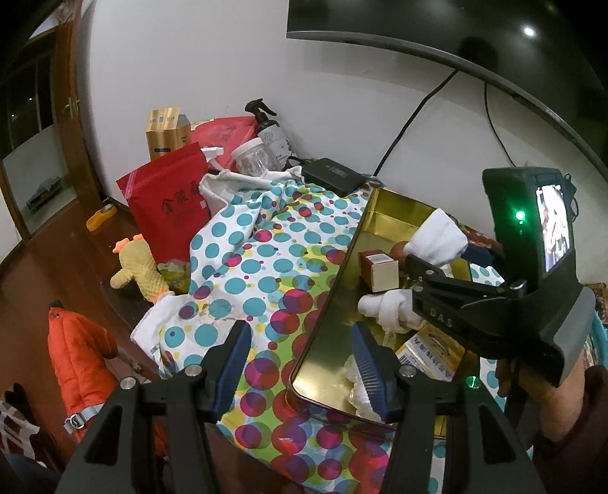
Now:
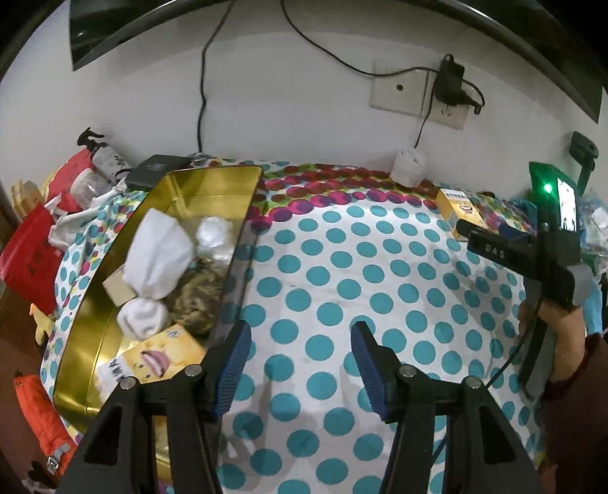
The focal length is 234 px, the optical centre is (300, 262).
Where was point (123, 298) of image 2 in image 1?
[388, 284]
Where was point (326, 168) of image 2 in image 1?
[471, 231]
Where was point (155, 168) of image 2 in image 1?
[337, 172]
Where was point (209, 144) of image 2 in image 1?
[384, 173]
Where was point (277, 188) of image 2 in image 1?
hidden
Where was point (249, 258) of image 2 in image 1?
hidden
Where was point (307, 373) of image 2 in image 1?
[486, 368]
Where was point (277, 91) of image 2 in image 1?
[459, 158]
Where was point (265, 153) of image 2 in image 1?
[429, 201]
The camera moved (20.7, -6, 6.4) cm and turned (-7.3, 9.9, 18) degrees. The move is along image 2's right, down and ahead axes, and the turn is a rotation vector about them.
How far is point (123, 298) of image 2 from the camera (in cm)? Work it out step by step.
Same point in image 1: (388, 284)
Lens distortion: too large to triangulate
Depth by eye ≈ 16.8 cm
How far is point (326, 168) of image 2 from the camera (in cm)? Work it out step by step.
Same point in image 1: (471, 231)
Lens distortion: too large to triangulate
Depth by eye ≈ 37.6 cm
